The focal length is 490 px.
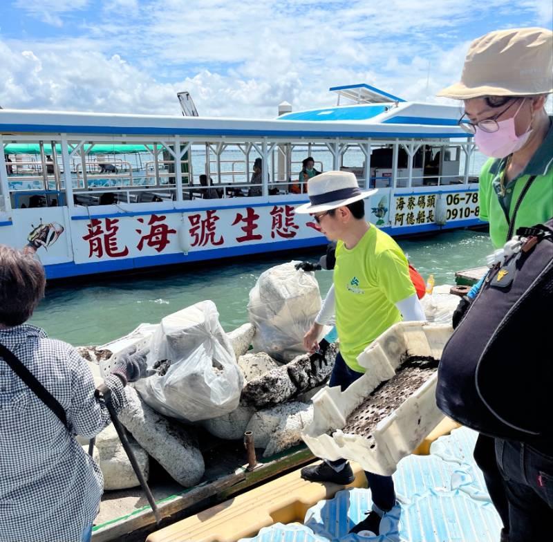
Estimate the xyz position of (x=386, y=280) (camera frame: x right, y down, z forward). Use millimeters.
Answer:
(460, 39, 2064)

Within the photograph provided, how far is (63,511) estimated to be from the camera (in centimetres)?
154

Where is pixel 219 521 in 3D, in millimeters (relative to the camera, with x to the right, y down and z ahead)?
(-267, 1174, 2318)

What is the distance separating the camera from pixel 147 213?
8398 millimetres

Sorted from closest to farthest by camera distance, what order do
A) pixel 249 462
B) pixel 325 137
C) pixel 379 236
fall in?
pixel 379 236, pixel 249 462, pixel 325 137

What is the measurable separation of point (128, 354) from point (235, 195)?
832 centimetres

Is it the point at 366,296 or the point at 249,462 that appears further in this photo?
the point at 249,462

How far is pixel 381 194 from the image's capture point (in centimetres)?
1136

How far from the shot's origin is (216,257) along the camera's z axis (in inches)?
367

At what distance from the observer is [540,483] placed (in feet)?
3.47

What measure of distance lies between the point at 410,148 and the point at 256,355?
9812 mm

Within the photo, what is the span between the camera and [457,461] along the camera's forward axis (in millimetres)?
2605

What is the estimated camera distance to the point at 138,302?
25.5ft

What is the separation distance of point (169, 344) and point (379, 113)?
415 inches

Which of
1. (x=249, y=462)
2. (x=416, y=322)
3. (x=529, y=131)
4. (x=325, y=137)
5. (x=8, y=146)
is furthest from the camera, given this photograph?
(x=8, y=146)

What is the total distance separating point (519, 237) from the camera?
3.44 feet

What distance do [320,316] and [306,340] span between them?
0.16m

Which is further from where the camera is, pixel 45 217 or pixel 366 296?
pixel 45 217

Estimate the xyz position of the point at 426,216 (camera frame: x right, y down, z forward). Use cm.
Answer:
(373, -135, 1228)

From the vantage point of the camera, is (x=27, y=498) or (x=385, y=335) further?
(x=385, y=335)

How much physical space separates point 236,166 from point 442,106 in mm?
5542

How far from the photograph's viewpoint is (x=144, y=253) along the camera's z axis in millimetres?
8562

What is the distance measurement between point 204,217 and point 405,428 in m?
7.87
